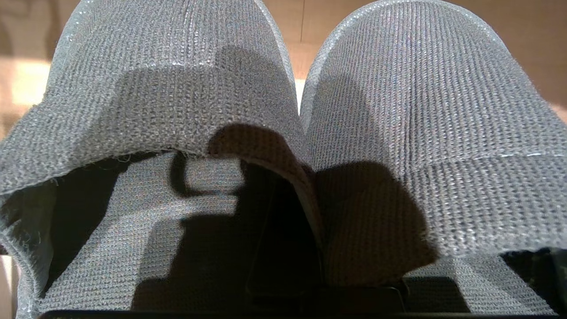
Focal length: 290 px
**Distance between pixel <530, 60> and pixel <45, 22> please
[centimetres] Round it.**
89 centimetres

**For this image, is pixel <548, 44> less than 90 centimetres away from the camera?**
yes

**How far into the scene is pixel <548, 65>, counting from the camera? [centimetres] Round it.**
53 centimetres

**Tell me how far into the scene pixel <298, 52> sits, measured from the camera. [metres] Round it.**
0.52 metres

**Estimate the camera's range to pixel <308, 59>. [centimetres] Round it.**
52 centimetres

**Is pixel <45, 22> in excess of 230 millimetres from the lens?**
yes

